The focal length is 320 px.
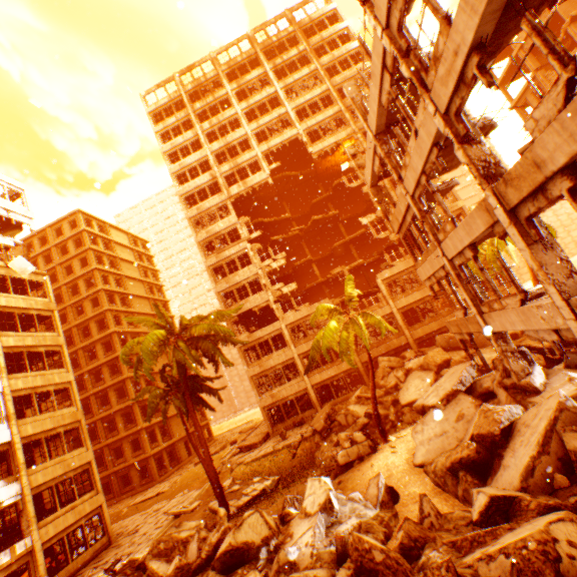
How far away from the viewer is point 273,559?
29.5 ft

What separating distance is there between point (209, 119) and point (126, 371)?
103 feet

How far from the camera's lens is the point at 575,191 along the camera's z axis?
5731mm

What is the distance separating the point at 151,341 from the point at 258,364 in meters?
14.7

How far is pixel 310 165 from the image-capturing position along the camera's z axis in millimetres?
40660

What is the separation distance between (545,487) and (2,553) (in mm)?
24472

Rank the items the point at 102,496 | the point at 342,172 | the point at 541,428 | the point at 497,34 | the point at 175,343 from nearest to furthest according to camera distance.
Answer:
1. the point at 497,34
2. the point at 541,428
3. the point at 175,343
4. the point at 102,496
5. the point at 342,172

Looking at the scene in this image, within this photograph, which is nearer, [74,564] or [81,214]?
[74,564]

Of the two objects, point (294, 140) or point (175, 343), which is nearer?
point (175, 343)

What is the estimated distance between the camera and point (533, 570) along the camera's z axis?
12.9ft

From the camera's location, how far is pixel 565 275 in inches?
278

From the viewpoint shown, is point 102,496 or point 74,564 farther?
point 102,496

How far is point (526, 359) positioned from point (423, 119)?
31.0ft

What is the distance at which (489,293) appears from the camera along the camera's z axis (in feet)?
91.5

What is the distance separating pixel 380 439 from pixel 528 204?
1546cm

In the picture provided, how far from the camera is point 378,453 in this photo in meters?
15.0

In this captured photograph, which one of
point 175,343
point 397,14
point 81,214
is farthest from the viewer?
point 81,214

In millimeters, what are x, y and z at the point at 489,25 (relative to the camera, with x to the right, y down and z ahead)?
(3795, -4971, 5843)

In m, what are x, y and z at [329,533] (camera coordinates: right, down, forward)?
(1.10, 6.60, 8.84)

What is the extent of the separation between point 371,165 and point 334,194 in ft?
73.2

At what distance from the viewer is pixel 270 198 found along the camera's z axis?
38.7 meters

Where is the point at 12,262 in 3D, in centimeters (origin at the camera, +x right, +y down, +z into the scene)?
(-448, -43, 528)

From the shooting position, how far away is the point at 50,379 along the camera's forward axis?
77.6 ft
